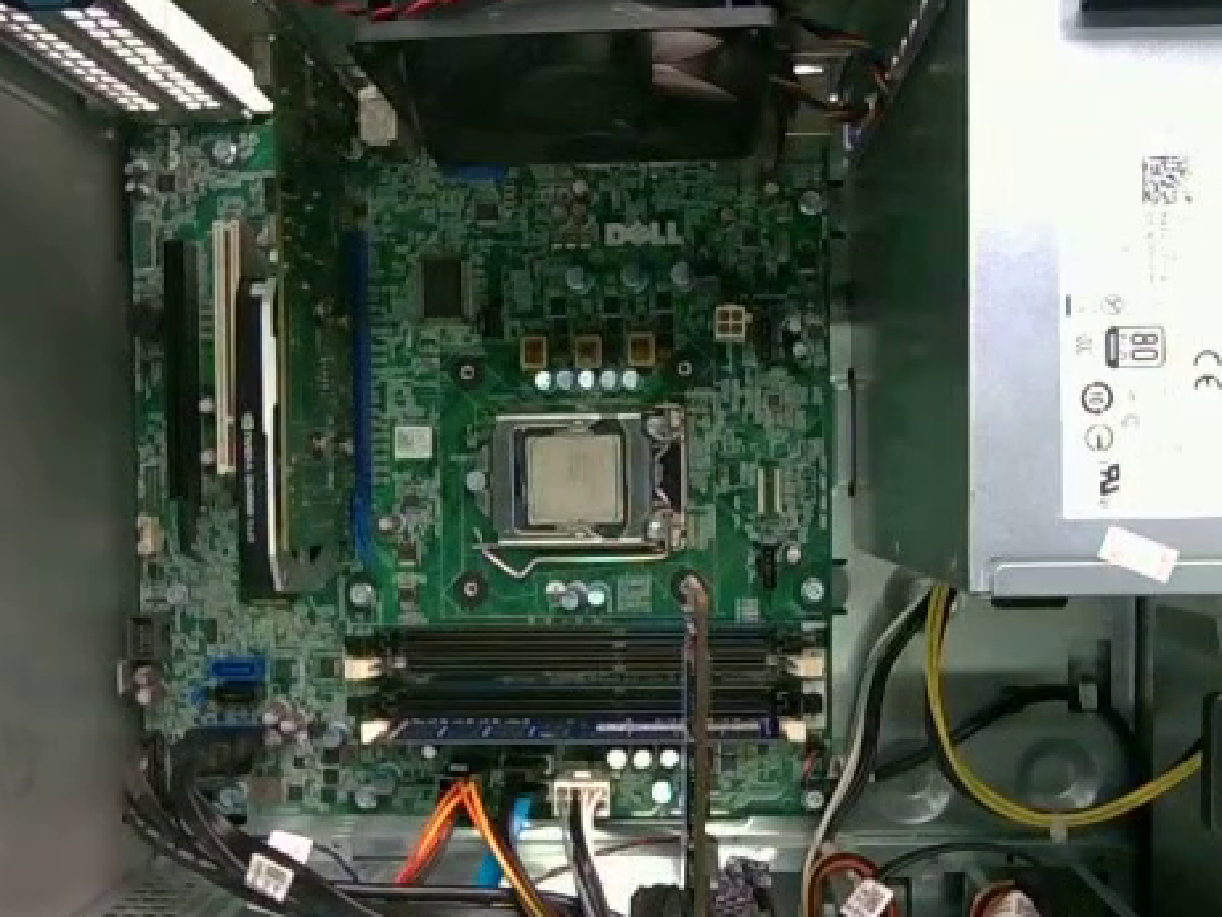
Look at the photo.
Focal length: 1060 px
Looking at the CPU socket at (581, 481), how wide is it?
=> about 4.5 centimetres
